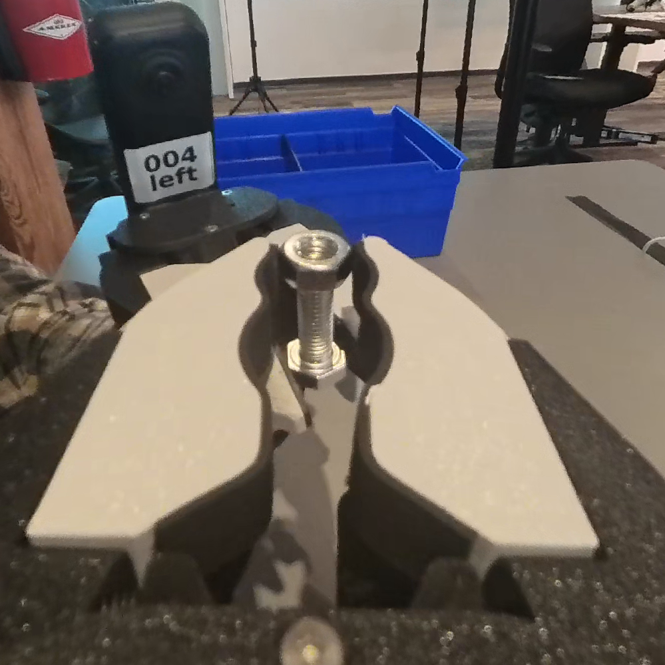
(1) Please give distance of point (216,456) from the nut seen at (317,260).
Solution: 6.8 cm
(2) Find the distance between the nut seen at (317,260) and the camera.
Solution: 13.1 cm
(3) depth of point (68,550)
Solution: 6.3 cm
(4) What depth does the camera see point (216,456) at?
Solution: 7.4 cm
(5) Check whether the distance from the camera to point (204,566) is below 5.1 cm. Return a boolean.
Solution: False
